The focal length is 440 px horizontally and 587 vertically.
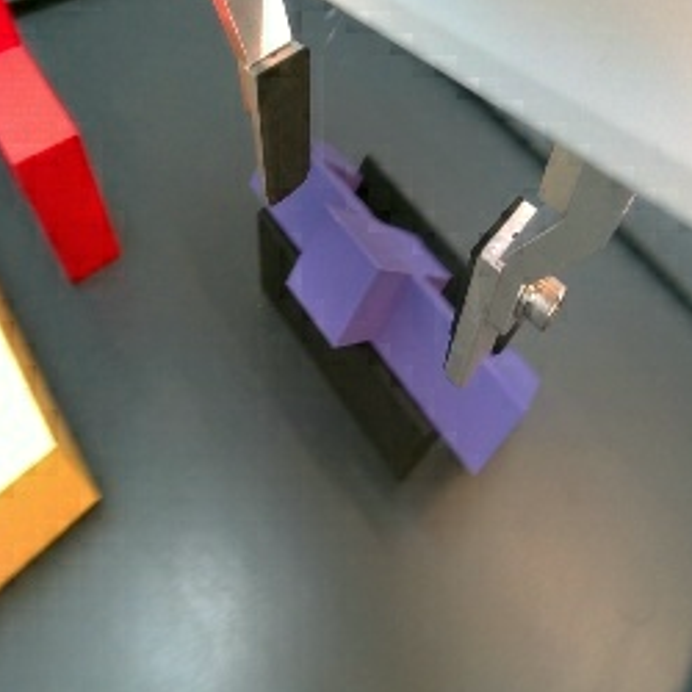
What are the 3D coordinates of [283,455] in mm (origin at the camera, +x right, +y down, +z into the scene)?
(-32, 43, 225)

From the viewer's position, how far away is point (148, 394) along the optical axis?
0.746ft

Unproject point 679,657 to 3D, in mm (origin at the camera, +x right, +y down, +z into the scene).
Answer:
(161, 113, 212)

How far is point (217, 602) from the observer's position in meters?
0.193

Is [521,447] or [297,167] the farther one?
[521,447]

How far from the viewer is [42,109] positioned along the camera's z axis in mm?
206

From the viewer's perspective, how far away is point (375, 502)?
0.222 meters

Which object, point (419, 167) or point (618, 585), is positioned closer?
point (618, 585)

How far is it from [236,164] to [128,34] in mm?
143

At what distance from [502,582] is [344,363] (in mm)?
112

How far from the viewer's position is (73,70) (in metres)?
0.319

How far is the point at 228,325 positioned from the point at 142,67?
0.194 meters

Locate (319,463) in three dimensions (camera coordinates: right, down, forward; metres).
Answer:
(-0.014, 0.046, 0.226)

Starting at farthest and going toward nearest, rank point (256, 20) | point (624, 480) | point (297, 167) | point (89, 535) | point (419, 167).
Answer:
1. point (419, 167)
2. point (624, 480)
3. point (89, 535)
4. point (297, 167)
5. point (256, 20)

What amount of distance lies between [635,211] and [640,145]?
1.033 ft

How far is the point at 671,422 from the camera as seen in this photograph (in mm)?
267

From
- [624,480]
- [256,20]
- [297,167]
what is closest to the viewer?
[256,20]

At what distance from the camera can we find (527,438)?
0.815 ft

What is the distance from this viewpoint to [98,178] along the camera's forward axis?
0.281 metres

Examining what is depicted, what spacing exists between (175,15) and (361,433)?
318 millimetres

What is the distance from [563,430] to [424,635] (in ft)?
0.404

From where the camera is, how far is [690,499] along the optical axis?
9.74 inches

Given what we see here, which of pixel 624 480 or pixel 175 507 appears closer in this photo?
pixel 175 507
